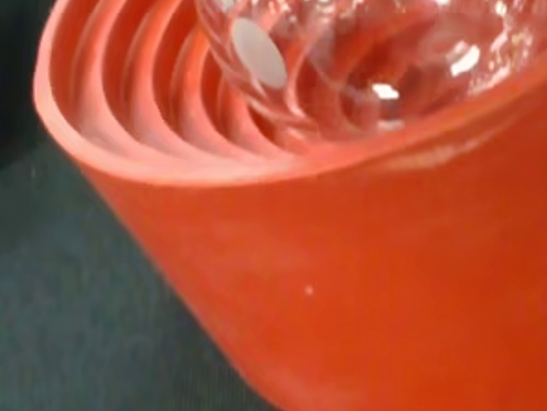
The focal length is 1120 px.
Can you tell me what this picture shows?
A close-up of a rounded clear glass object resting in a red, ribbed holder, with a dark surface in the background.
What distance is the spot at (67, 247) from the camera at (cm)? Digits only.
20.6
What's the camera depth reading for the red ribbed stand near (472, 240) (cm)? Digits only.
11.5
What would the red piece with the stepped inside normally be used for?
Holding round-bottomed glassware steady
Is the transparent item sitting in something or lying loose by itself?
It is sitting in the hollow of another object.
Measured from the camera, is the spot at (245, 391) farther than the spot at (334, 196)?
yes
